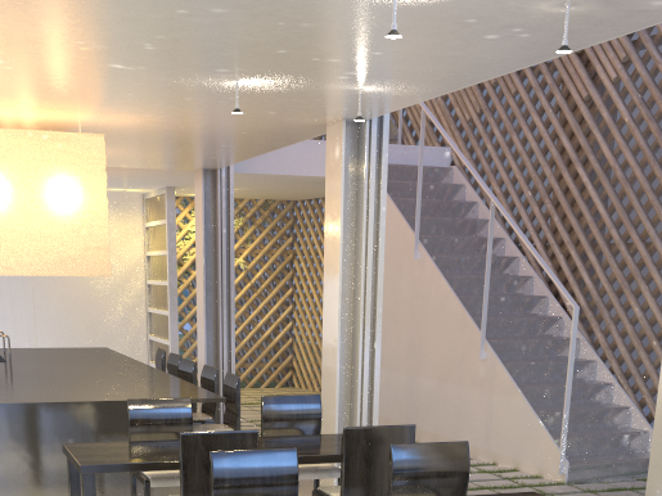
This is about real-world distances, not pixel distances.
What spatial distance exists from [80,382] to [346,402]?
1036mm

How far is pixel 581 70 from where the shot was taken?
516 centimetres

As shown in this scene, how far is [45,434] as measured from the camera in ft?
11.1

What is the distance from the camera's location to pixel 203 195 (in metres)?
5.41

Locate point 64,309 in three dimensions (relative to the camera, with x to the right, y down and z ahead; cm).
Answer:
(-170, 37, 705)

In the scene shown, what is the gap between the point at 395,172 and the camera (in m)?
5.81

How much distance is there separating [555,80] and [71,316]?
3341mm

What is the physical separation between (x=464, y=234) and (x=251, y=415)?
1.54 meters

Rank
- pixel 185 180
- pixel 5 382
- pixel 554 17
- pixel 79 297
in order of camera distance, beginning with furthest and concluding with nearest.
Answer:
1. pixel 79 297
2. pixel 185 180
3. pixel 5 382
4. pixel 554 17

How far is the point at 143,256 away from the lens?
7.24m

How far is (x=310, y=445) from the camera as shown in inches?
115

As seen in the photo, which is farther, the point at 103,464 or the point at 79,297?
the point at 79,297

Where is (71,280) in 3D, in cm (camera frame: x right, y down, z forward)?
(-165, 20, 707)

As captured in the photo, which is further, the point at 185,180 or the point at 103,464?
the point at 185,180

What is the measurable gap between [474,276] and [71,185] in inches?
86.0

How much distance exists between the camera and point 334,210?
372cm

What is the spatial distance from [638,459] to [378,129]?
1701 mm

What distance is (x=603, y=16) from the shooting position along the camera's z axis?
7.45 feet

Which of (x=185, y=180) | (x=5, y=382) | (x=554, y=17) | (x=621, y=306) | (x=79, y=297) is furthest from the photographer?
(x=79, y=297)

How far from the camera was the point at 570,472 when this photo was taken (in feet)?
13.6

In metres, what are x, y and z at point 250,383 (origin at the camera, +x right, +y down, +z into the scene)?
(-0.57, 0.91, 7.62)

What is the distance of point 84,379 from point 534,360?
76.3 inches

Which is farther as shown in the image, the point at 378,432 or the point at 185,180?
the point at 185,180
